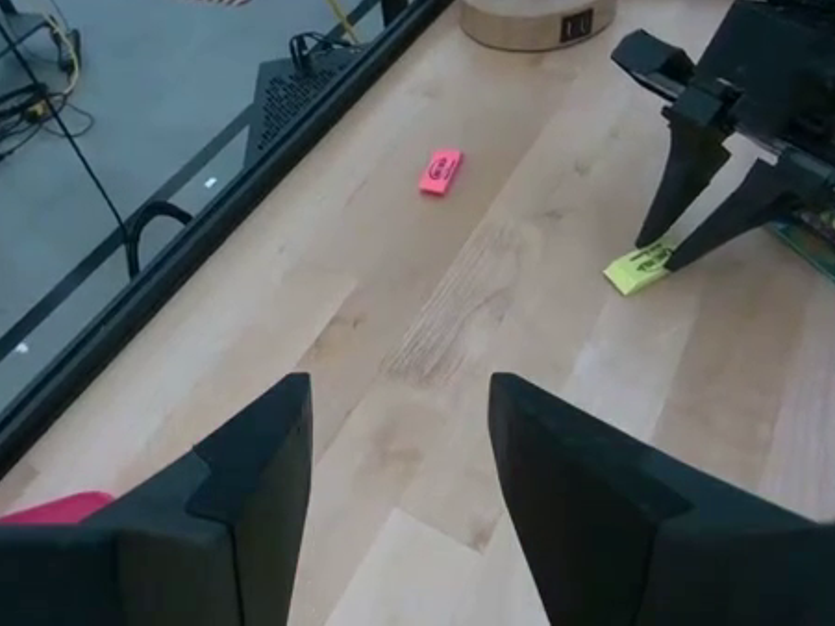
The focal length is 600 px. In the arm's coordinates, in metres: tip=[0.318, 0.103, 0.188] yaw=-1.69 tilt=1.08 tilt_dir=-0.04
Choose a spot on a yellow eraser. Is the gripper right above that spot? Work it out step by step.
Yellow eraser: pixel (634, 271)
Where the gripper would land: below the picture
Gap right in the picture ≈ 0.129 m
Gap up in the picture ≈ 0.185 m
Picture right, in the arm's axes = (cos(yaw), sin(yaw)) = (cos(-1.69), sin(-1.69)) = (-0.119, -0.993)
Picture up, in the arm's axes = (-sin(yaw), cos(yaw)) = (0.993, -0.119)
Move = gap right * picture right + gap up * picture up = 0.129 * (-0.119, -0.993) + 0.185 * (0.993, -0.119) = (0.168, -0.150) m
Goal = tip + move = (0.318, 0.103) + (0.168, -0.150) = (0.486, -0.047) m
Length of the move = sqrt(0.168^2 + (-0.150)^2) = 0.225 m
Lined up (within 0.02 m)? 0.225 >= 0.02, so no
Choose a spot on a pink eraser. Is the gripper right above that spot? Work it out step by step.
Pink eraser: pixel (441, 171)
Where the gripper would land: below the picture
Gap right in the picture ≈ 0.029 m
Gap up in the picture ≈ 0.297 m
Picture right, in the arm's axes = (cos(yaw), sin(yaw)) = (cos(-1.69), sin(-1.69)) = (-0.119, -0.993)
Picture up, in the arm's axes = (-sin(yaw), cos(yaw)) = (0.993, -0.119)
Move = gap right * picture right + gap up * picture up = 0.029 * (-0.119, -0.993) + 0.297 * (0.993, -0.119) = (0.291, -0.064) m
Goal = tip + move = (0.318, 0.103) + (0.291, -0.064) = (0.609, 0.039) m
Length of the move = sqrt(0.291^2 + (-0.064)^2) = 0.298 m
Lined up (within 0.02 m)? 0.298 >= 0.02, so no
